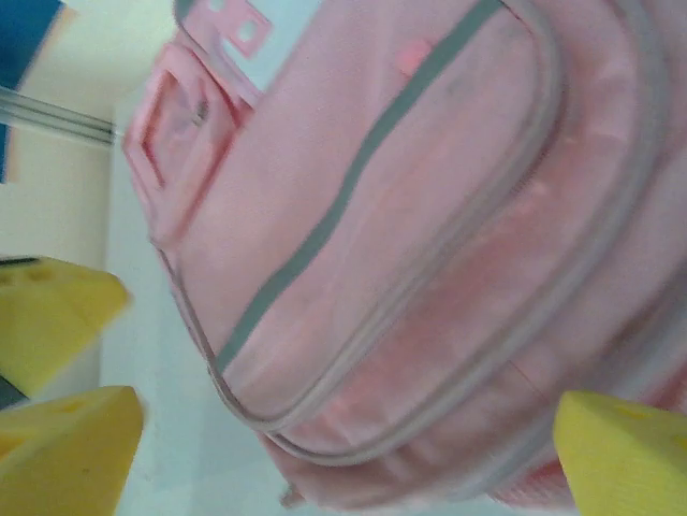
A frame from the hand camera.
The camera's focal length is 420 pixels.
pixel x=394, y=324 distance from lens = 18 cm
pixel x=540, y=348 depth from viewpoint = 17 cm
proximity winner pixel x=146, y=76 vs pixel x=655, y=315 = pixel x=655, y=315
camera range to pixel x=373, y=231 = 18 cm
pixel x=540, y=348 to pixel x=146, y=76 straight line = 68 cm
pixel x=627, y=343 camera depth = 15 cm
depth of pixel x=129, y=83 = 65 cm
